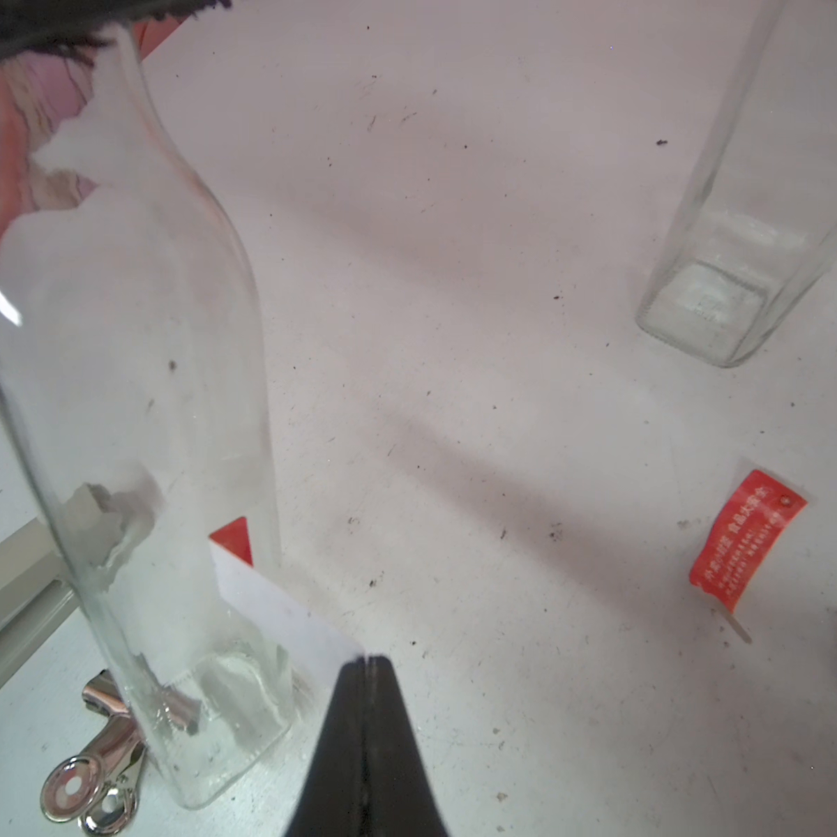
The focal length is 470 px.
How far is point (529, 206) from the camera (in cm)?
30.2
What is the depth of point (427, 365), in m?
0.272
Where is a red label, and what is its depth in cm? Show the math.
Pixel: (764, 503)
Endpoints: (705, 591), (780, 483)
Size in pixels = sqrt((780 - 705)**2 + (591 - 483)**2) = 131 px
Actual size ~ 5.4 cm
Depth = focal length * actual size / size in pixels = 470 * 5.4 / 131 = 19.4 cm
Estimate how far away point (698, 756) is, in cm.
17.6
